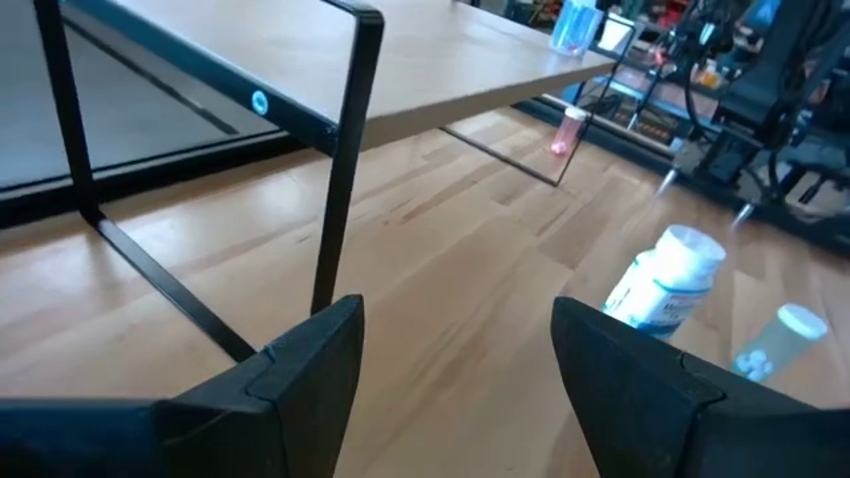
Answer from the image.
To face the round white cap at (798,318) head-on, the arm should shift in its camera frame down.
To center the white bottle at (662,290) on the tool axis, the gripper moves 6 inches right and 3 inches down.
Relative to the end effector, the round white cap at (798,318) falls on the right.
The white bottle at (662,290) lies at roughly 11 inches from the camera.
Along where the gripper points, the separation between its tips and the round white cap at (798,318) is 6 inches.
